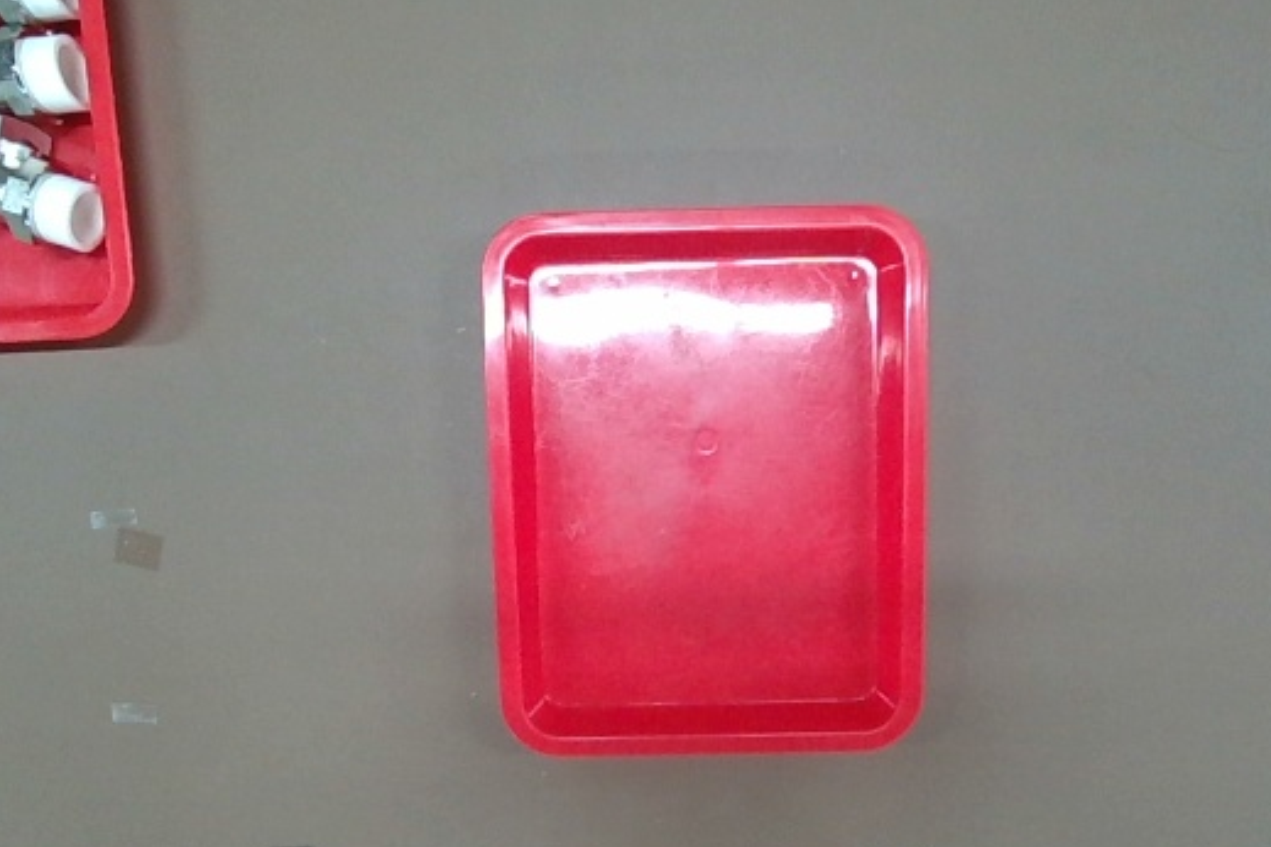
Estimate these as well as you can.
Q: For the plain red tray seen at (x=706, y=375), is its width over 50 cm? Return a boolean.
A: False
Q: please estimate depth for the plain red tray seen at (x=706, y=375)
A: The distance from the camera to the plain red tray seen at (x=706, y=375) is 59.5 cm.
